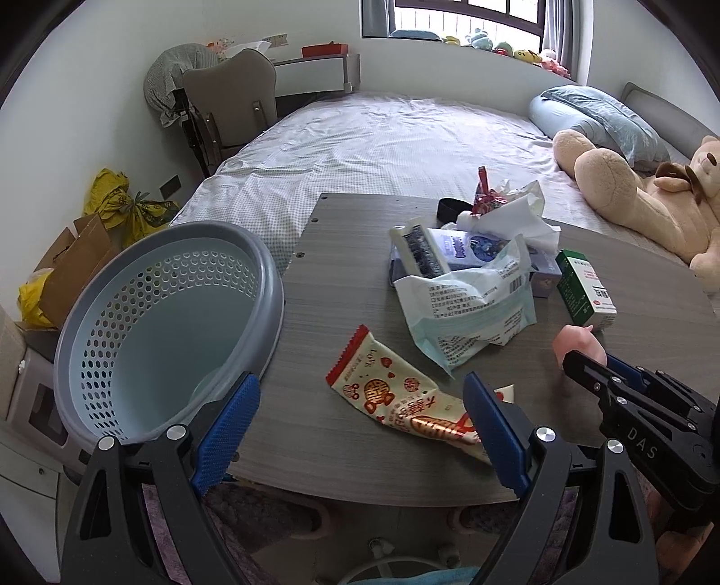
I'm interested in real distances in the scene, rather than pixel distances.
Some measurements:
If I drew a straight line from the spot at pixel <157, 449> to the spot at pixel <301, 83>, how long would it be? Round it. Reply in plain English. Roughly 150 cm.
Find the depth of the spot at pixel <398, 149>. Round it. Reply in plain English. Its depth is about 65 cm.
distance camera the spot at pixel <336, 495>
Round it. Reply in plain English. The depth is 13 cm.
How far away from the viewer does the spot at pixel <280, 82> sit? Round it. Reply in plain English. 99 cm or so.
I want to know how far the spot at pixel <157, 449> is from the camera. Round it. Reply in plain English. 6 cm from the camera.
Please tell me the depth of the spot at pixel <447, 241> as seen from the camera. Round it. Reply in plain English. The spot at pixel <447, 241> sits about 22 cm away.
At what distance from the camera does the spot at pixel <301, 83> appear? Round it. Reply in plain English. It's 100 cm away.
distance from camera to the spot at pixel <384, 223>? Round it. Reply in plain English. Around 28 cm.
